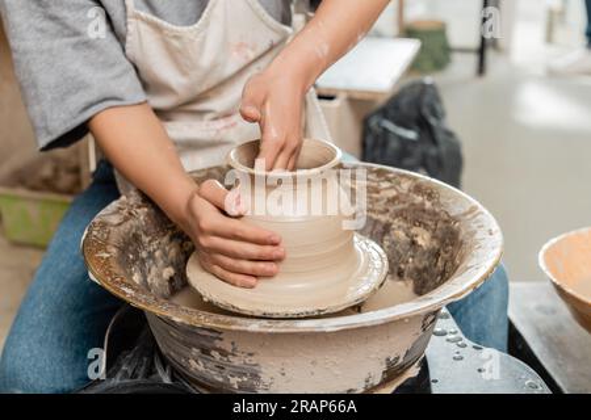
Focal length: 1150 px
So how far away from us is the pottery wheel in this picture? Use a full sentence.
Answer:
Looking through the camera, the pottery wheel is about 1.38 meters away.
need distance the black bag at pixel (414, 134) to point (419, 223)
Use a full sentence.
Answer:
As the crow flies, the black bag at pixel (414, 134) to point (419, 223) is 1.74 meters.
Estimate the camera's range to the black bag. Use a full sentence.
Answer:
Measured from the camera, the black bag is 3.24 meters away.
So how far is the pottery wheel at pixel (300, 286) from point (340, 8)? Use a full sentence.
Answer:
Measured point to point, the pottery wheel at pixel (300, 286) and point (340, 8) are 0.38 meters apart.
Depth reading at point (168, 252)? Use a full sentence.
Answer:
The z-distance from the camera to point (168, 252) is 1.52 meters.
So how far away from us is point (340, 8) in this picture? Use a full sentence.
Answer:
From where the picture was taken, point (340, 8) is about 1.51 meters away.
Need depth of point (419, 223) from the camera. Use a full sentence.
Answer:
The distance from the camera to point (419, 223) is 1.53 meters.
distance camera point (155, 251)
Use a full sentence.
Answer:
The depth at point (155, 251) is 1.50 meters.
